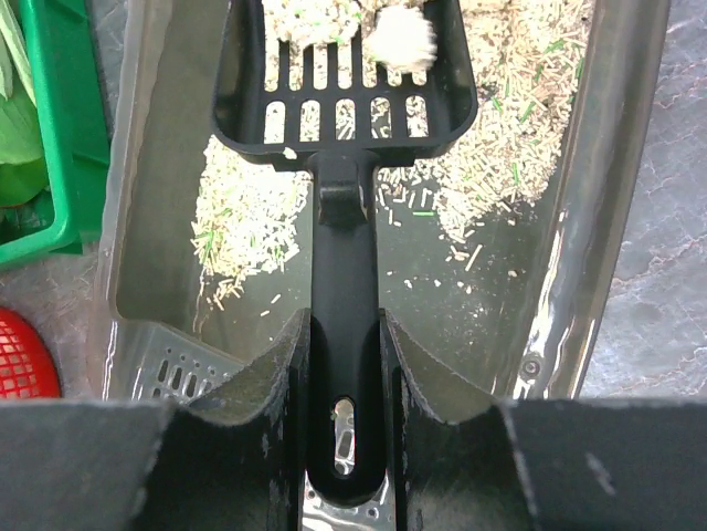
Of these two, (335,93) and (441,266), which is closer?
(335,93)

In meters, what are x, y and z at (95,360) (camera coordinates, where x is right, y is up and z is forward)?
(-0.142, -0.052, 0.237)

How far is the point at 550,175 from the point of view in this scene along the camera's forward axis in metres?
0.24

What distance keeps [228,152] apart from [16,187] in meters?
0.17

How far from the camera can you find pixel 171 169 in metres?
0.28

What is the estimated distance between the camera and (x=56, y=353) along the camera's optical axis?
1.169 feet

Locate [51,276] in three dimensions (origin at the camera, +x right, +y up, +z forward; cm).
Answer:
(-25.3, -0.8, 36.1)

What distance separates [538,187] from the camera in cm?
24.7

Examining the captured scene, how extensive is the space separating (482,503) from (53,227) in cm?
31.7

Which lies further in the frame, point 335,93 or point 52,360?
point 52,360

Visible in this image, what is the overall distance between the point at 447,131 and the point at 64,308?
1.125ft

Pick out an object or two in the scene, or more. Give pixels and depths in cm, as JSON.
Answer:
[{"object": "green crate", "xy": [44, 133], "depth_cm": 28.1}, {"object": "litter box", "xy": [619, 166], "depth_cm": 16.6}, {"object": "black scoop", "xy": [347, 93], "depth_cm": 18.6}]

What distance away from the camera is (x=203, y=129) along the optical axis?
11.77 inches

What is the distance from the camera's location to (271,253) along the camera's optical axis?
29.6cm

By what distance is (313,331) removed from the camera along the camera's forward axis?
5.21 inches

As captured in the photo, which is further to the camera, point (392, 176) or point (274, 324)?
point (274, 324)

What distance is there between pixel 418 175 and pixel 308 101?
0.330ft

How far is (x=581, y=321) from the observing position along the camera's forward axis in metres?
0.17
